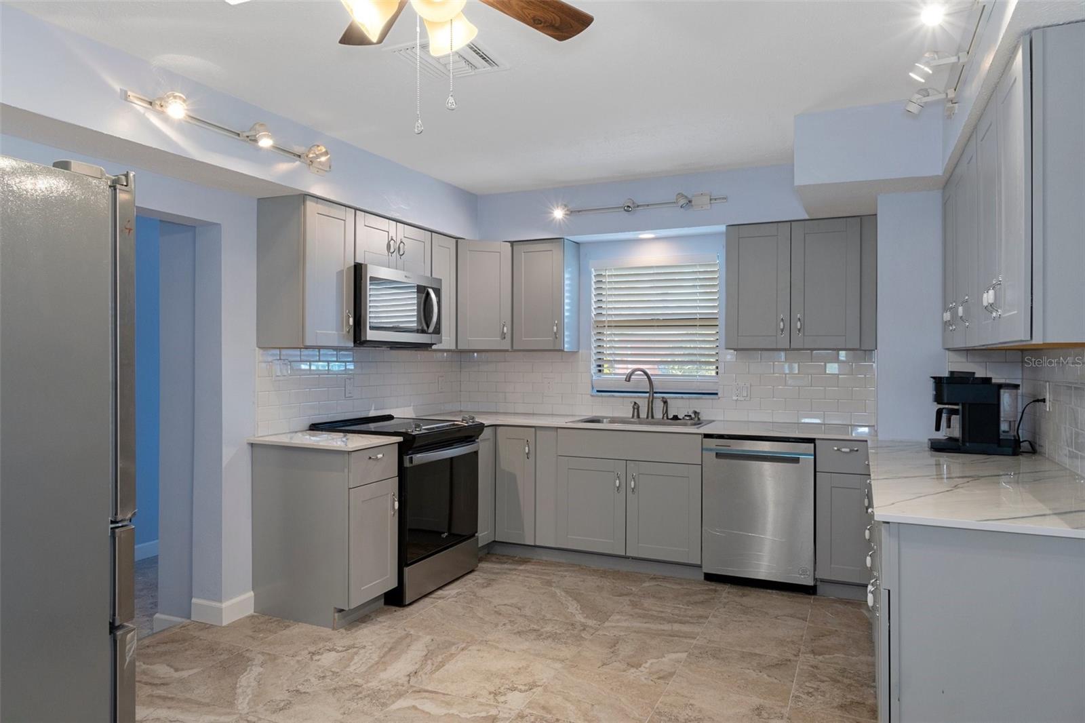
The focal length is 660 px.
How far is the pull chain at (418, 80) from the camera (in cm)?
150.0
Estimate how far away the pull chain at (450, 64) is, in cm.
143.0
